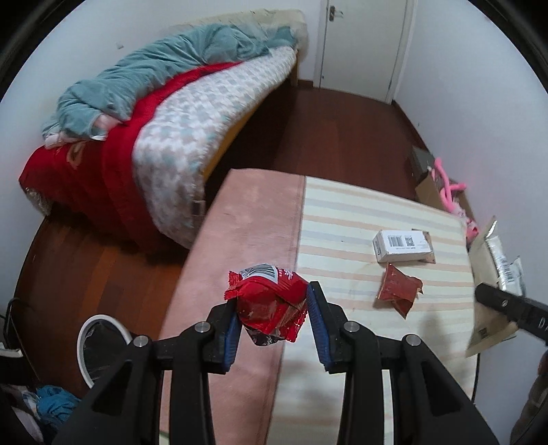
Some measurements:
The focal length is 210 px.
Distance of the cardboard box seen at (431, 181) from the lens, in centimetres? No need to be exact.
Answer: I'd say 84 cm.
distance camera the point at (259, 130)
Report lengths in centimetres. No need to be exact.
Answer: It's roughly 130 cm from the lens.
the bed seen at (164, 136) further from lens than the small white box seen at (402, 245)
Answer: Yes.
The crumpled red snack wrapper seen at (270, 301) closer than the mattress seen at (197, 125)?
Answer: Yes.
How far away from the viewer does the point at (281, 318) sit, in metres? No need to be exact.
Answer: 0.10 m, roughly.
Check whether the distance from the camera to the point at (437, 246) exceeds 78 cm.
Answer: No.
